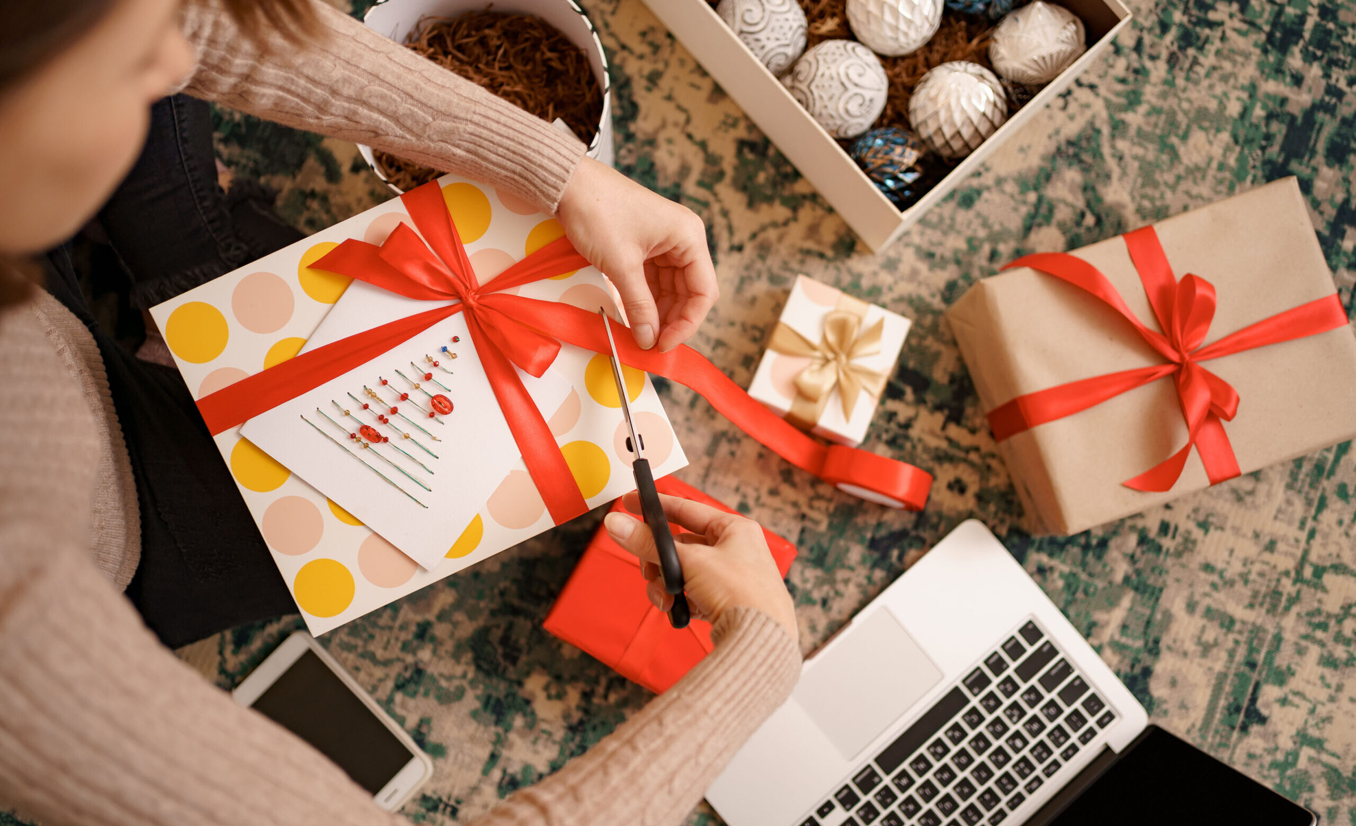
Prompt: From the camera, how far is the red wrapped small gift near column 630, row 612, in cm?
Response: 66.0 cm or so.

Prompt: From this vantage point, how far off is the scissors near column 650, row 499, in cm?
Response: It's about 51.6 cm away.

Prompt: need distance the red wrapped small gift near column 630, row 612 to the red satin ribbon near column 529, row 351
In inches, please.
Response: I'd say 9.5 in.

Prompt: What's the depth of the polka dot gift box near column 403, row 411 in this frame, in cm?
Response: Roughly 53.2 cm.

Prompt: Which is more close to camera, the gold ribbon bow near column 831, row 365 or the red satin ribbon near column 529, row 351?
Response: It looks like the red satin ribbon is nearer.

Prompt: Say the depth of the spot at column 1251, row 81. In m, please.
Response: Approximately 0.739 m.

